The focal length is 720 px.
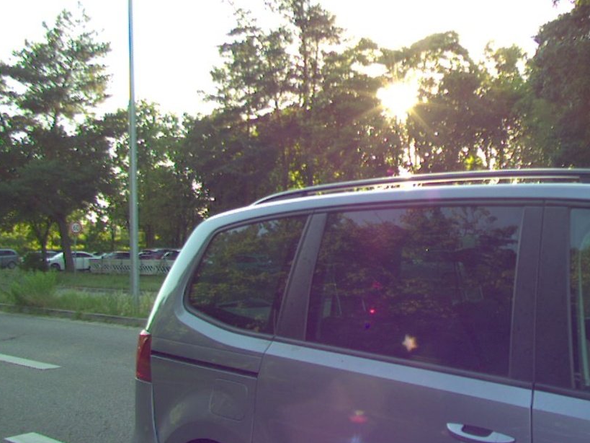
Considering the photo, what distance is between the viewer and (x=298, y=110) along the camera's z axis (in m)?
50.0

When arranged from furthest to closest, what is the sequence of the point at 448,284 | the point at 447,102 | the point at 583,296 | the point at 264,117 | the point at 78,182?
the point at 264,117 → the point at 447,102 → the point at 78,182 → the point at 448,284 → the point at 583,296

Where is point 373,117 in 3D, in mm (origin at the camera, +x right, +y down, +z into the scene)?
(5186, -6567, 46765)

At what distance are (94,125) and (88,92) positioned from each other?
190cm

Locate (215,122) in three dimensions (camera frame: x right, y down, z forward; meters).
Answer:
(-6.08, -7.57, 58.09)

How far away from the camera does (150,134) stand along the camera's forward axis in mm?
67291

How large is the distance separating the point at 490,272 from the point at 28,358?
30.4ft

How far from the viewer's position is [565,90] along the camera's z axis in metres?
19.9

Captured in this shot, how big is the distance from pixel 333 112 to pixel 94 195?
53.6ft

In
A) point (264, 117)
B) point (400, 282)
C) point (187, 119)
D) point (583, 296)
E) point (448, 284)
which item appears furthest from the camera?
point (187, 119)

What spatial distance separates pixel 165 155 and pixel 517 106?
107ft

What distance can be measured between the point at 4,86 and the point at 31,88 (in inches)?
71.7

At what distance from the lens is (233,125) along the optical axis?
54.8 metres

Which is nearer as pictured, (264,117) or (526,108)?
(526,108)

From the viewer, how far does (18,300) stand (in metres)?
17.3

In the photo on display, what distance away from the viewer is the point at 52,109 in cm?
4087

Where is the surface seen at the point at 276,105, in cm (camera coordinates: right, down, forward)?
(-112, -781, 5087)

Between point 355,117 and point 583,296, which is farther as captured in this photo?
point 355,117

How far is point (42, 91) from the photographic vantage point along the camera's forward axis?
4190 centimetres

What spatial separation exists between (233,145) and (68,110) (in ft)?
52.8

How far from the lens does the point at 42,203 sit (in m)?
39.9

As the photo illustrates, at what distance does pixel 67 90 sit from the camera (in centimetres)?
4037

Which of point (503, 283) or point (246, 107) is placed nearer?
point (503, 283)
